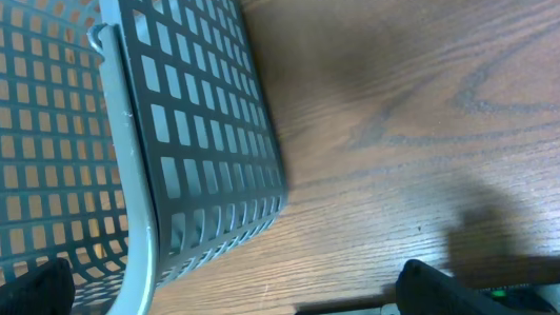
<question>Which direction and how far sideways to align the fingertips with the basket at pixel <156, 125>? Give it in m.</question>
<answer>left 0.04m</answer>
<question>Estimate how far from the lens the basket at pixel <156, 125> is. Give it in m.</question>
<answer>~0.19m</answer>
